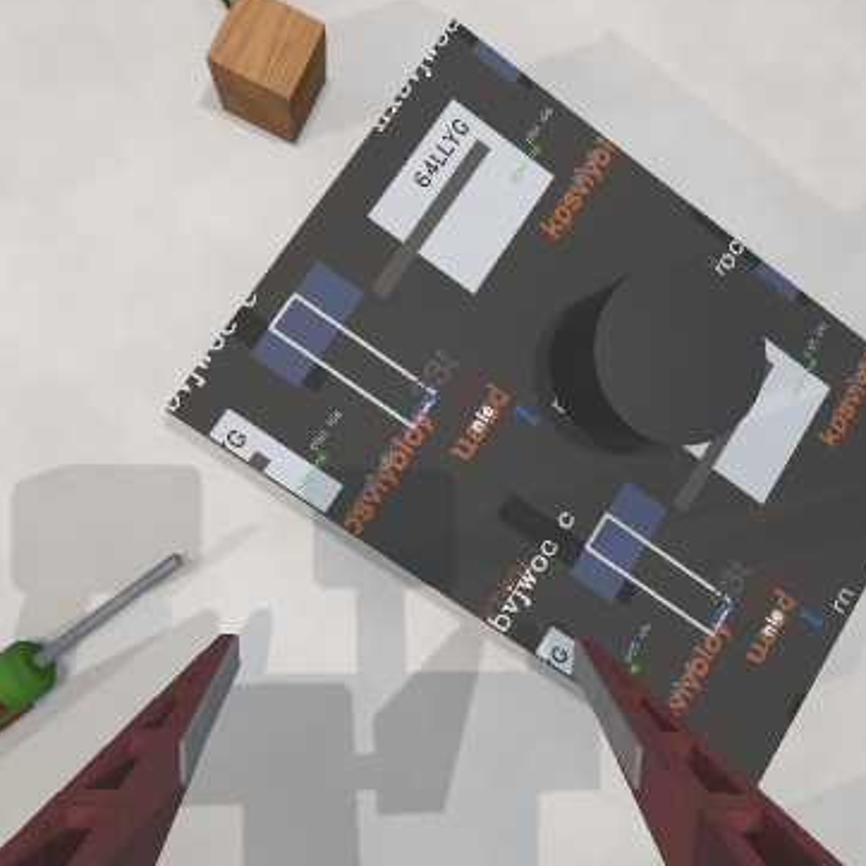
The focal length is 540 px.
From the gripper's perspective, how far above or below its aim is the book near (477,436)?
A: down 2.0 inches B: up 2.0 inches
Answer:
B: up 2.0 inches
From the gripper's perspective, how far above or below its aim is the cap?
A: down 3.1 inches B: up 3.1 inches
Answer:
B: up 3.1 inches
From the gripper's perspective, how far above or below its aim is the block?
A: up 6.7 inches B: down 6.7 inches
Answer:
A: up 6.7 inches
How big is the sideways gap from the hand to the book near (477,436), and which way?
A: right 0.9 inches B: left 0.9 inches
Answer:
A: right 0.9 inches
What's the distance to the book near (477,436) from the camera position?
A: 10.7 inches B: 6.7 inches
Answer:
B: 6.7 inches
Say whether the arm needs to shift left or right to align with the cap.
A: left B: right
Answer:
B: right
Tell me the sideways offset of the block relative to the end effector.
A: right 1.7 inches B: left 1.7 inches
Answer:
B: left 1.7 inches
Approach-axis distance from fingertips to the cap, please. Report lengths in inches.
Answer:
0.5 inches
